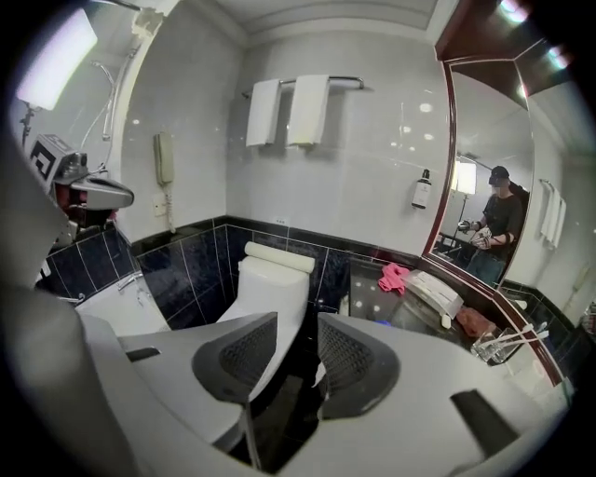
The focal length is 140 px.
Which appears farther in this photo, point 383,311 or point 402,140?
point 402,140

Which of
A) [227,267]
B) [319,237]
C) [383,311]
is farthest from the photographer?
[227,267]

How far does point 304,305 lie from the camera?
759mm

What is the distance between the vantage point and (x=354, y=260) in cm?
67.7

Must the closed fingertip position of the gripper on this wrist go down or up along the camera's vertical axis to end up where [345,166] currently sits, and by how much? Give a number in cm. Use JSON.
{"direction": "up", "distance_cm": 38.7}

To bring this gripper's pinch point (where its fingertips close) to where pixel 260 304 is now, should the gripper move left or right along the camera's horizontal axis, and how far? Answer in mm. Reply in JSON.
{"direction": "left", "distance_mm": 205}

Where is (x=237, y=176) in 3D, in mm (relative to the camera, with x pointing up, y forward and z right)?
(386, 745, -367)

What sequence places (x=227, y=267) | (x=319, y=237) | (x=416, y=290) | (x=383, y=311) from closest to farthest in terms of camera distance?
(x=383, y=311) < (x=416, y=290) < (x=319, y=237) < (x=227, y=267)

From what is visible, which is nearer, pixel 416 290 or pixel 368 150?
pixel 416 290

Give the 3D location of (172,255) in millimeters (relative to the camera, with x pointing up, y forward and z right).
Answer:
(-69, 556, -627)

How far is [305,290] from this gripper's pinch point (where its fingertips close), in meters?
0.674

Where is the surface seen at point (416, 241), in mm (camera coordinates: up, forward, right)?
(1, 555, 559)

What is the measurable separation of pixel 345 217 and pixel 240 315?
78.9cm

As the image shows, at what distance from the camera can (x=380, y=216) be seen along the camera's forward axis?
1.911 feet

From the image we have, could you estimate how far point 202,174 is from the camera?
616 millimetres

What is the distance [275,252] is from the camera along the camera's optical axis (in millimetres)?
768

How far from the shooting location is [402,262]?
60.5cm

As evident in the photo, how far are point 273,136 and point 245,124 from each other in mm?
247

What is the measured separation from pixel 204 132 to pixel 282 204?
22.59 inches

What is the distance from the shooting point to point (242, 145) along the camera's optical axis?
67.1 centimetres

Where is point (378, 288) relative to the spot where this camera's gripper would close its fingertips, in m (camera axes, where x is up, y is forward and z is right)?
(-0.125, 0.377, 0.311)

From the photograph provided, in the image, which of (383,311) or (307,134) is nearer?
(383,311)

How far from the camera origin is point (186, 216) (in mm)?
596

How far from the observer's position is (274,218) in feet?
2.487

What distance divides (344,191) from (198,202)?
0.743 m

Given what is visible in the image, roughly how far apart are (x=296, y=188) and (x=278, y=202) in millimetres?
122

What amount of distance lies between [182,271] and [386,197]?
1.083m
